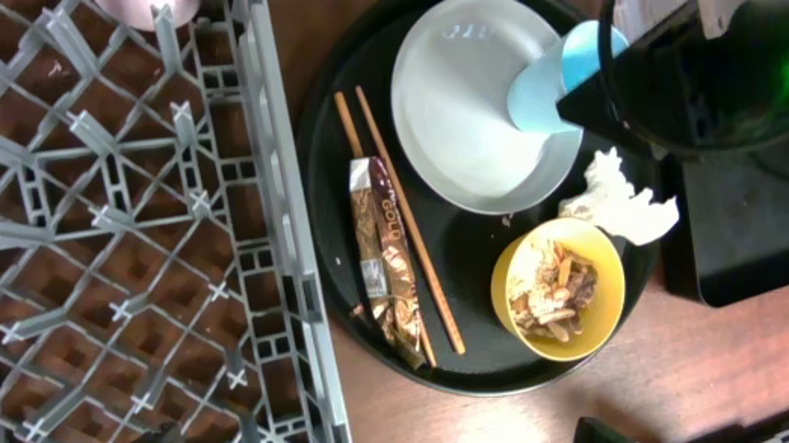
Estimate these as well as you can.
For a 3.4 inches opening, is the gold-brown wrapper narrow enough? (yes/no)
=> yes
Tell me how far into the scene the blue cup sits, measured from the camera. Round it. Tell me briefly.
=> About 14 inches.
What is the longest dimension of the gold-brown wrapper? Round it. Tell me briefly.
=> Around 6 inches long.
Looking at this photo, what's the depth of the gold-brown wrapper? Round it. Tell me briefly.
=> Around 15 inches.
